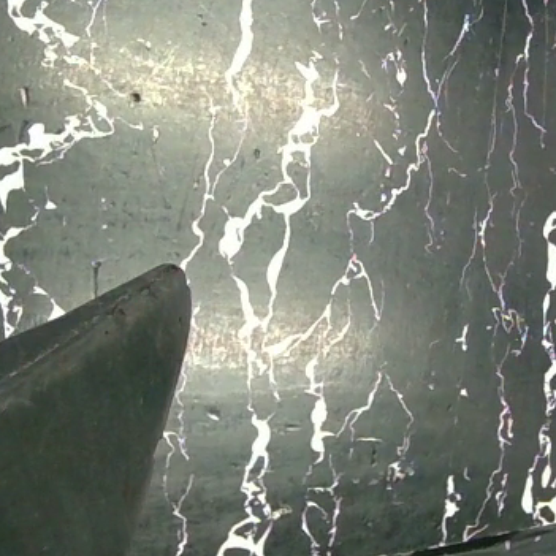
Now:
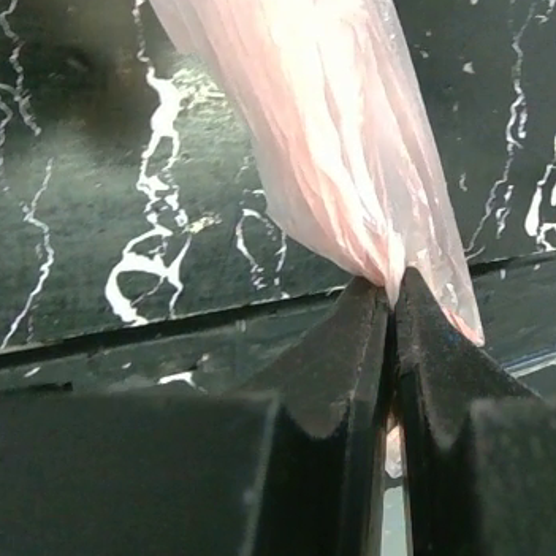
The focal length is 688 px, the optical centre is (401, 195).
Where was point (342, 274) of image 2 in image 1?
[378, 548]
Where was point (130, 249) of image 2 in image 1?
[233, 532]
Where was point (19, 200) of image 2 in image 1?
[172, 501]
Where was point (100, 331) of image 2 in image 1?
out of view
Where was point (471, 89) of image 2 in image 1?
[467, 407]
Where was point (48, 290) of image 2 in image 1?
out of view
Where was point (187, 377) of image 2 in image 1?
out of view
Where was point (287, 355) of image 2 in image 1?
on the gripper
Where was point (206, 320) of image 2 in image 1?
out of view
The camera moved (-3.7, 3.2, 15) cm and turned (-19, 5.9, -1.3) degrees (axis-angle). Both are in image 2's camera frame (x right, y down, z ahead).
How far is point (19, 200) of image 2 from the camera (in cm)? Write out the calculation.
Same point in image 1: (172, 501)
Lens distortion: small
Without the rotation = (172, 501) rotated by (19, -5.9, 1.3) degrees = (109, 256)
Parallax in x = 109 - 19 = 90 px
Pixels from centre = 109 - 401 = -292 px
Depth = (focal length · move right - pixels from centre · move ahead) / parallax = (688 · (-3.7) - (-292) · 15) / 90 = (-2545.6 - (-4380)) / 90 = 1834.4 / 90 = 20.4 cm
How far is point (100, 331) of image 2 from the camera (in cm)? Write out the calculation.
Same point in image 1: out of view, so can't triangulate
Depth by eye ≈ 23.9 cm
